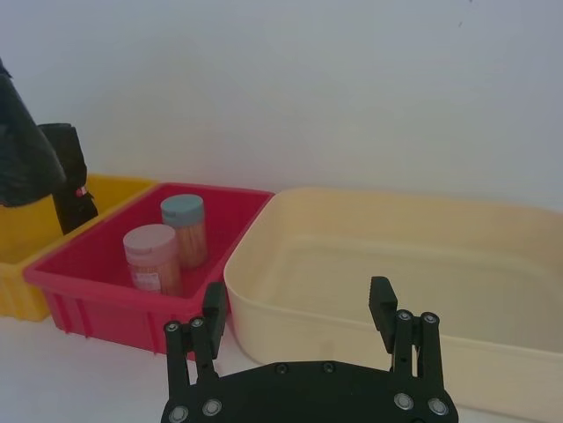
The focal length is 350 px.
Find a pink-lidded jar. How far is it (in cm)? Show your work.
Location: (151, 244)
Edge pixels: (128, 263), (177, 258)
Apparent span = √((177 − 128)² + (263 − 258)²) = 49 px
True span ≈ 4.5 cm
Depth = focal length × true span / apparent span = 350 × 4.5 / 49 = 32.1 cm
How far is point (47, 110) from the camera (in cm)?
58.7
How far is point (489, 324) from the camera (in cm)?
34.2
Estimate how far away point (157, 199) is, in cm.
48.9
